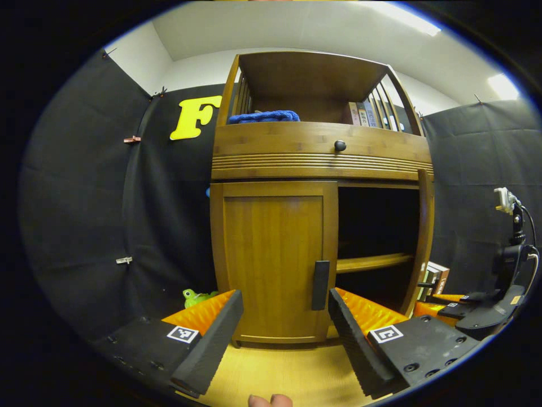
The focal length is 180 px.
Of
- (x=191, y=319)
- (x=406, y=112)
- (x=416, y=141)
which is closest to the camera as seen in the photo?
(x=191, y=319)

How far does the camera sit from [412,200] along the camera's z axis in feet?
1.387

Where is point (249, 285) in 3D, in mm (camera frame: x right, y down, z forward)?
(-54, 221, 391)

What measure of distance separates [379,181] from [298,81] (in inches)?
25.72

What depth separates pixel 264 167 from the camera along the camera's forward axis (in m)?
0.383

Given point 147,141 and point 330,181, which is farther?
point 147,141

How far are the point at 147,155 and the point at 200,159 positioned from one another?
0.350 metres

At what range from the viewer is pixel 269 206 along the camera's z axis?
385 millimetres

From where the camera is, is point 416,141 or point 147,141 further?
point 147,141

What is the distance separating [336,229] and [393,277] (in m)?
0.419

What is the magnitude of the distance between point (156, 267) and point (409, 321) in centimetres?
108.5

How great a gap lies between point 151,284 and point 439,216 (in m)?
1.877

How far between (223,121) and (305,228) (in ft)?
1.229

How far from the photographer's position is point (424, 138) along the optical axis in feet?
1.100

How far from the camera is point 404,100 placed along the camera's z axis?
385mm

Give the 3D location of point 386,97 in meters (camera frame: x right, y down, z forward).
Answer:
(0.451, -0.492, 0.494)

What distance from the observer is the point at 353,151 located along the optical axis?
1.195 feet

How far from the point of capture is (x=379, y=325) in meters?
0.067

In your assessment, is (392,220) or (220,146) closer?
(220,146)

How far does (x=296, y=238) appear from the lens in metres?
0.381

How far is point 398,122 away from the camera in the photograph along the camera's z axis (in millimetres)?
466

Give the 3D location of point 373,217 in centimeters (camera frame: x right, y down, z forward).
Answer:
(43.1, 6.5, 67.2)

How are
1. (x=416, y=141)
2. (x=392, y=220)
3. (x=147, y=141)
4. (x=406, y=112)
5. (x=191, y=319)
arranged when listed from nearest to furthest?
1. (x=191, y=319)
2. (x=416, y=141)
3. (x=406, y=112)
4. (x=392, y=220)
5. (x=147, y=141)
